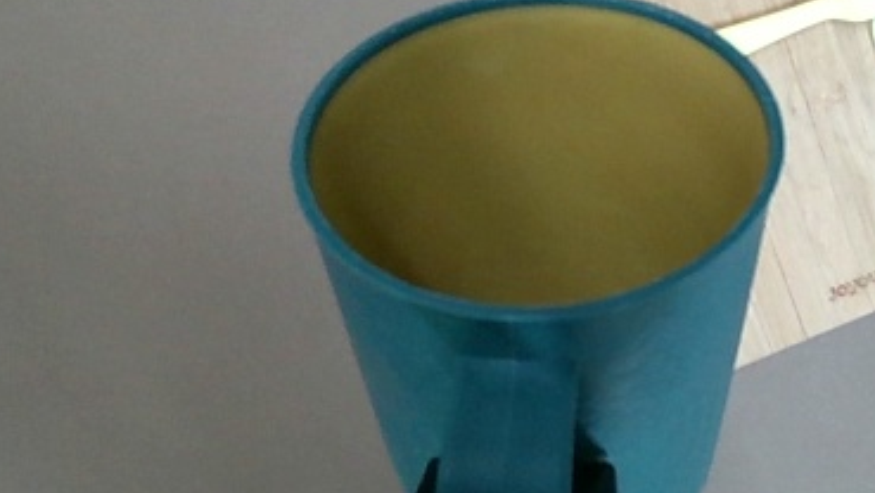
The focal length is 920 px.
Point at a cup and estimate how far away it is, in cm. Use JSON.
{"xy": [539, 169], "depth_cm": 20.6}
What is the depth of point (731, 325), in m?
0.152
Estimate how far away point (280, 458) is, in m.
0.582
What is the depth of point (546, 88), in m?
0.193
